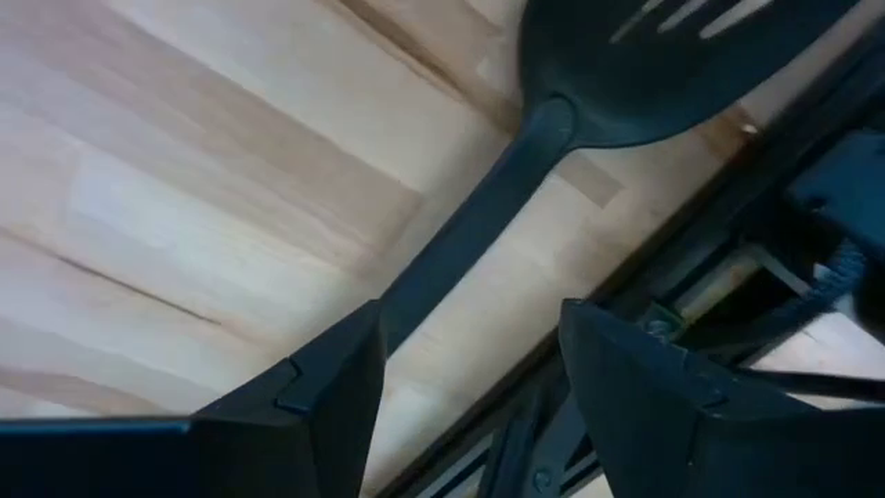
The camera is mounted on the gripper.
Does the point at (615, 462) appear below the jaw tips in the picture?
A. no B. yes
B.
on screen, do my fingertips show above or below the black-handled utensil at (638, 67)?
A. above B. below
B.
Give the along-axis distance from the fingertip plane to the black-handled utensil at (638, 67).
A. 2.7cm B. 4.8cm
B.
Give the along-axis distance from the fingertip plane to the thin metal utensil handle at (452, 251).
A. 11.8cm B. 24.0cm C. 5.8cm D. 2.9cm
C.
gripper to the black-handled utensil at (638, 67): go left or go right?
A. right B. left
A.
